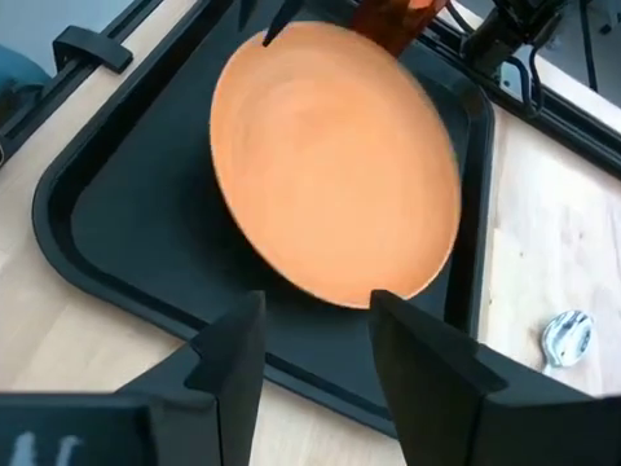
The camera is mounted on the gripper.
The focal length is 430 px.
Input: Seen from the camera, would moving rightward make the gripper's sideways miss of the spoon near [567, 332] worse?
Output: no
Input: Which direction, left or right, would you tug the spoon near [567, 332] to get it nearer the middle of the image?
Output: left
